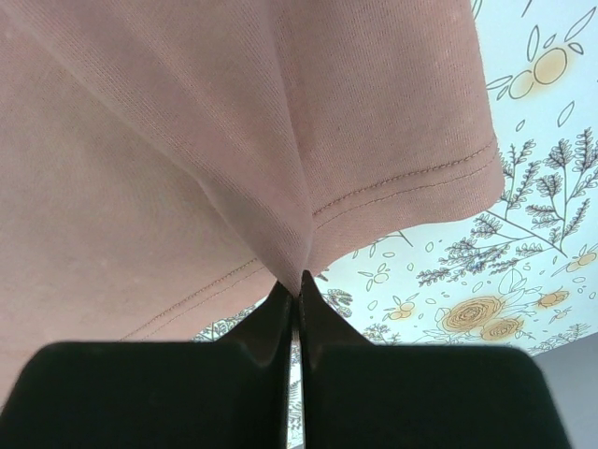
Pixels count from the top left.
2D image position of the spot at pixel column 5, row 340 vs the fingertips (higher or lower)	lower
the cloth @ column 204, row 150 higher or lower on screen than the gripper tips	higher
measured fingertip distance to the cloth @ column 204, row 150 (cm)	6
